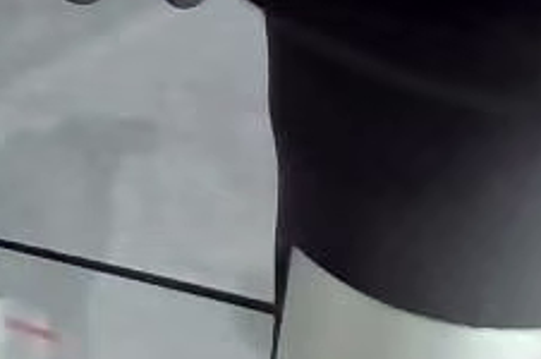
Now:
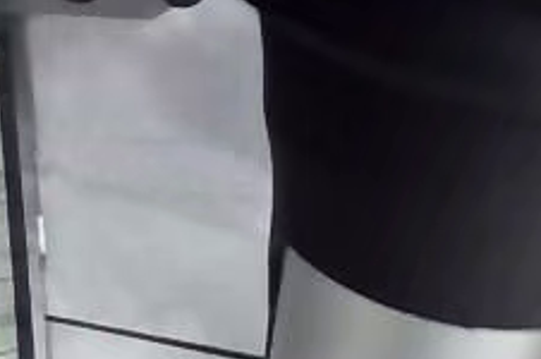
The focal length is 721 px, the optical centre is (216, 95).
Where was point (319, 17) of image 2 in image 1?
on the gripper
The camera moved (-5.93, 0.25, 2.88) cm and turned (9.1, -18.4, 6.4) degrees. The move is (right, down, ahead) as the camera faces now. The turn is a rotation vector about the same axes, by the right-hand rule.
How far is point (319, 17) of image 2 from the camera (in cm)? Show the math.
Match in image 1: it moves with the camera, so can't triangulate
Depth ≈ 6.1 cm
